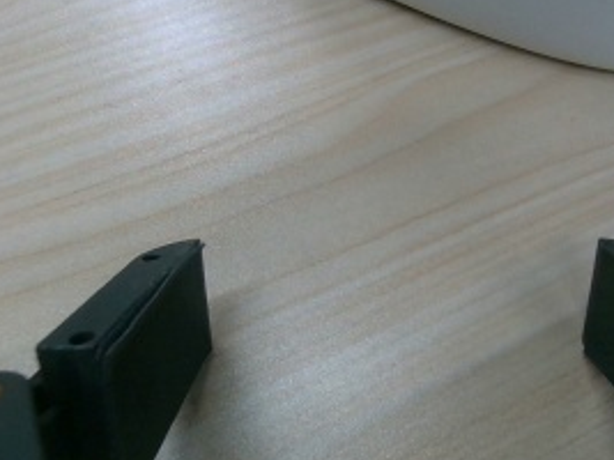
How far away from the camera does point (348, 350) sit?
0.107 meters

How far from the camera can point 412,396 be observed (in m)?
0.102

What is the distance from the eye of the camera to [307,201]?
0.126 metres

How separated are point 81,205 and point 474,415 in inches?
4.11

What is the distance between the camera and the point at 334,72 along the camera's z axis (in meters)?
0.146

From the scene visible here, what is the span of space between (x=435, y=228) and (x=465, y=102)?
1.67 inches

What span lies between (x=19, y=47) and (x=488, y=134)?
0.458ft

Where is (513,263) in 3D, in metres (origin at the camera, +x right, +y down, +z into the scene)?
(0.049, 0.008, 0.114)

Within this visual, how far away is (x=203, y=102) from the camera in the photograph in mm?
143

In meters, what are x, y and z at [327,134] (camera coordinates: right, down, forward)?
(0.006, -0.026, 0.135)

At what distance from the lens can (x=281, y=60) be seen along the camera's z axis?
149 millimetres

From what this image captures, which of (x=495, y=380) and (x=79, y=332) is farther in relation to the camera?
(x=495, y=380)

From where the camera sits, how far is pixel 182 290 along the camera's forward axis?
83 millimetres

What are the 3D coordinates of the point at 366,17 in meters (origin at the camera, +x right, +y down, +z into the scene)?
(0.019, -0.067, 0.157)

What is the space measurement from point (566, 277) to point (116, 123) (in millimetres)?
123

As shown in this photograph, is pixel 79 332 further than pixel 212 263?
No

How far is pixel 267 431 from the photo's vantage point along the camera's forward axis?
3.98 inches

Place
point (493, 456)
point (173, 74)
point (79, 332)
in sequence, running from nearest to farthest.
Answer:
point (79, 332), point (493, 456), point (173, 74)

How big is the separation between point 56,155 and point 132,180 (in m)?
0.023

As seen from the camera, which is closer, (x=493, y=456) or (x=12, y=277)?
(x=493, y=456)

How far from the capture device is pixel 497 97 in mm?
138

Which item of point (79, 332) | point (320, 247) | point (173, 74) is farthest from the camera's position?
point (173, 74)

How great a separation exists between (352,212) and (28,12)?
0.405ft
